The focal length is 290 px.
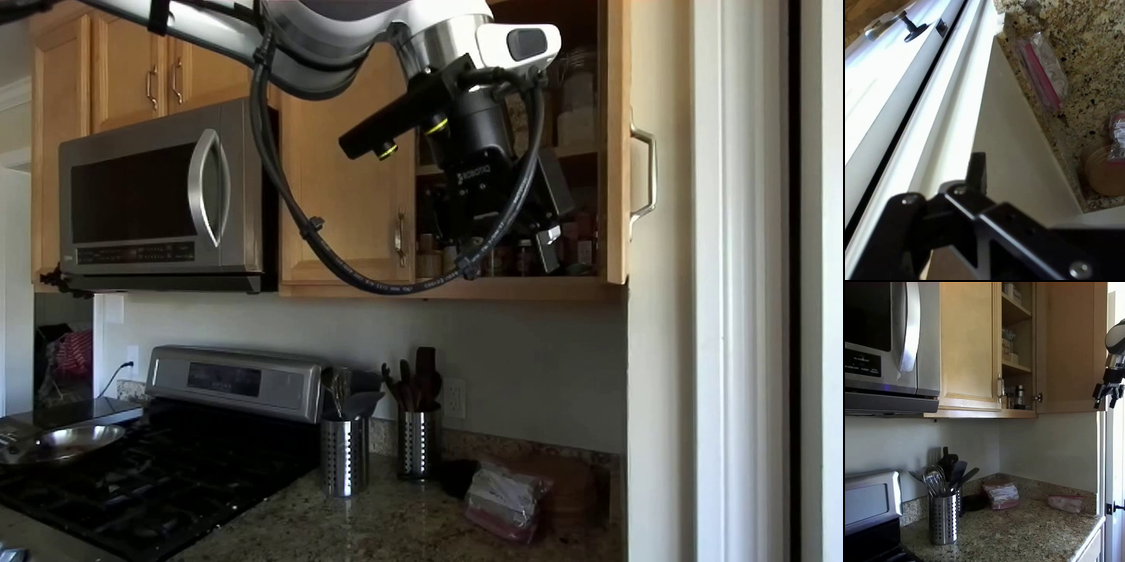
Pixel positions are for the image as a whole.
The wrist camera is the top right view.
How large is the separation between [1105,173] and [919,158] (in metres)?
0.60

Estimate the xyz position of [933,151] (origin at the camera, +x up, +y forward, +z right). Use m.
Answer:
(-0.013, 0.337, -0.059)

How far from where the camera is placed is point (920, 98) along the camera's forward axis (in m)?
0.46

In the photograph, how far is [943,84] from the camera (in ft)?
1.48

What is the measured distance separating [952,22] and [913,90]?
299mm

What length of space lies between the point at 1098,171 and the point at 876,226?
75.1 cm

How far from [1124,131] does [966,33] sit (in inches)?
17.41

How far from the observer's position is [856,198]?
0.32 meters

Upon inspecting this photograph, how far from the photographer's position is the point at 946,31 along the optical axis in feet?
2.19

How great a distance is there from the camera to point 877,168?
14.67 inches

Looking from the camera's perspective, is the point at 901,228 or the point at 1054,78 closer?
the point at 901,228

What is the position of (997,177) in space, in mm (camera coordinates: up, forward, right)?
(-46, 348, 15)

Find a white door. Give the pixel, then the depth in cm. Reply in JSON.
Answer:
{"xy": [858, 89], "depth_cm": 57.8}

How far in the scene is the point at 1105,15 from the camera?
22.36 inches

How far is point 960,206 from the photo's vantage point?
0.351ft

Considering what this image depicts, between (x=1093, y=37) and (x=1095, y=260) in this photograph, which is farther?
(x=1093, y=37)

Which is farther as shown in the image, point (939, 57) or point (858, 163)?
point (939, 57)

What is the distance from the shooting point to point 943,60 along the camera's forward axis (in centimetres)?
55.1
